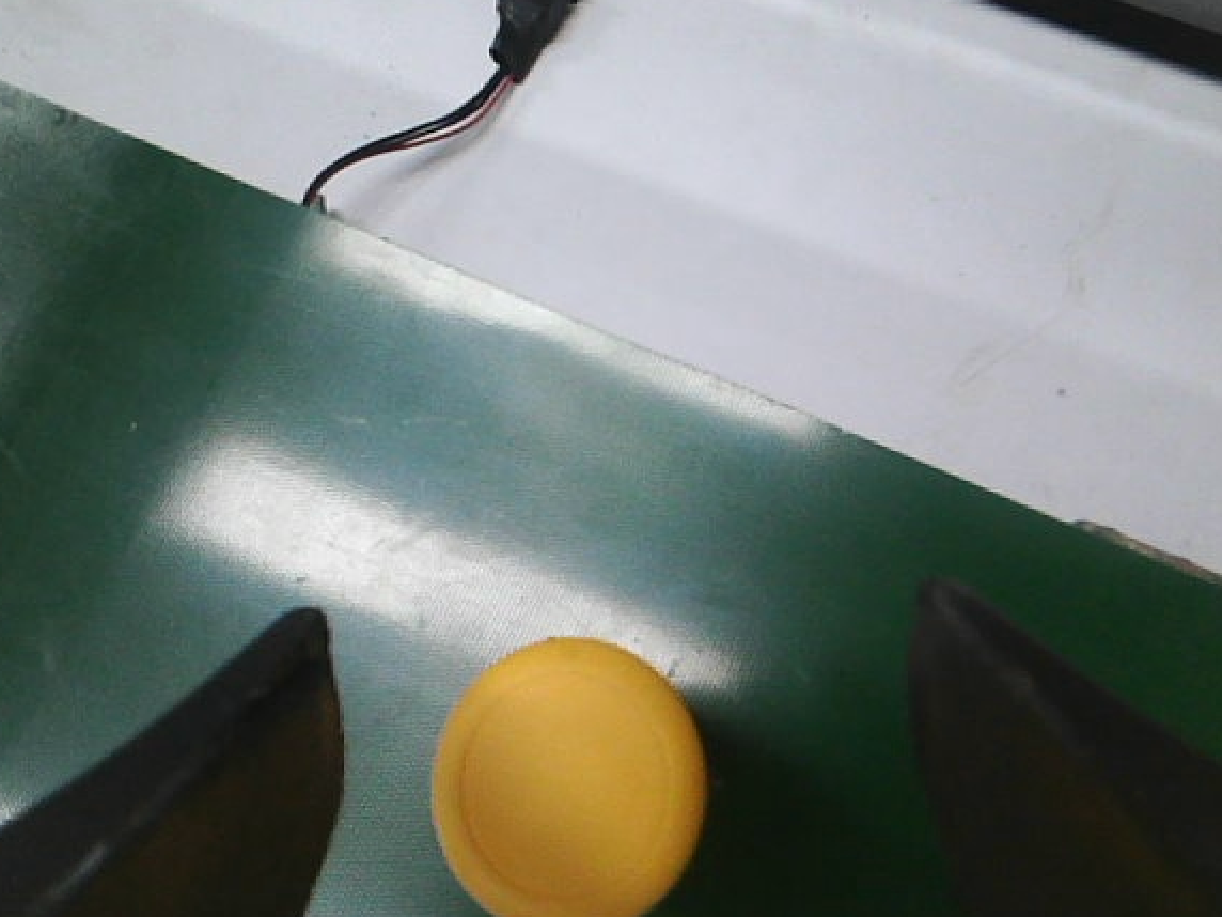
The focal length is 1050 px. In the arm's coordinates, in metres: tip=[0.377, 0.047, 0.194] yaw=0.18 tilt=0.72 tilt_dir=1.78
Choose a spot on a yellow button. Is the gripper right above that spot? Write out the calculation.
Yellow button: pixel (567, 776)
Where the gripper would land: (642, 696)
Offset right in the image ≈ -0.010 m
Offset up in the image ≈ -0.009 m
Image right, in the arm's axes = (cos(yaw), sin(yaw)) = (cos(0.18), sin(0.18)) = (0.984, 0.179)
Image up, in the arm's axes = (-sin(yaw), cos(yaw)) = (-0.179, 0.984)
Move = offset right × image right + offset up × image up = -0.010 × (0.984, 0.179) + (-0.009) × (-0.179, 0.984) = (-0.008, -0.011) m
New position = tip + move = (0.377, 0.047) + (-0.008, -0.011) = (0.369, 0.036) m
Length of the move = √((-0.008)² + (-0.011)²) = 0.014 m
Lined up (within 0.02 m)? 0.014 < 0.02, so yes
